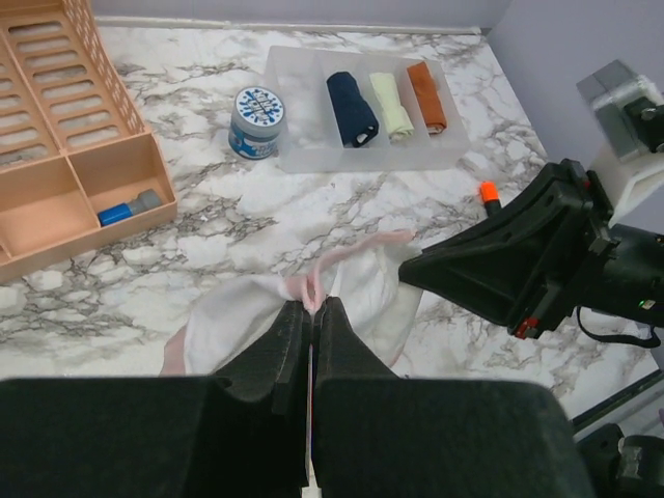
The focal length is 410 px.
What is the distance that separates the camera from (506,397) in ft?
0.107

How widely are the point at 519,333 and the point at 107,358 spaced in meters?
0.386

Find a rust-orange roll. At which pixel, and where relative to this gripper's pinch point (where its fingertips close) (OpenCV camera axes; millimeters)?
(425, 95), offset (148, -266, 484)

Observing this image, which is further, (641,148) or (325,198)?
(325,198)

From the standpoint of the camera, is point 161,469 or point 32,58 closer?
point 161,469

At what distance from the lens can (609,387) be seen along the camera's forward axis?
0.619 m

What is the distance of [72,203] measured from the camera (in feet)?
1.400

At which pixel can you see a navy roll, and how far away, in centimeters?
(351, 107), 57.2 centimeters

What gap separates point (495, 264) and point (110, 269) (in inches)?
15.49

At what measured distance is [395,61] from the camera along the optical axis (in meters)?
0.651

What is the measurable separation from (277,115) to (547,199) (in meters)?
0.364

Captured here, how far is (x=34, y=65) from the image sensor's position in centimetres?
49.0

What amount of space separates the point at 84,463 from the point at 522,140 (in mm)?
849

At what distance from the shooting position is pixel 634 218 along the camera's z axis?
2.249 ft

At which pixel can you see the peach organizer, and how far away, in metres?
(104, 171), 0.433 metres

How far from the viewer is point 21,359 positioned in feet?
1.269

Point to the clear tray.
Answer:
(301, 140)

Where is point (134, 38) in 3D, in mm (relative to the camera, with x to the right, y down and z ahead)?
(-278, -297, 555)

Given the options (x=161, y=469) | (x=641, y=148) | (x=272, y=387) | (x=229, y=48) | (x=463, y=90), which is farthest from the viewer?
(x=463, y=90)

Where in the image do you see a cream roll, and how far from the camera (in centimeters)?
[390,104], 61.1 centimeters

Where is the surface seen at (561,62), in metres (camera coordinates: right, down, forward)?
(0.417, -0.352, 0.741)

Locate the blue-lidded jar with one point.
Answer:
(256, 121)

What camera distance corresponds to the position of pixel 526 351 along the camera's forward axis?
1.937 feet
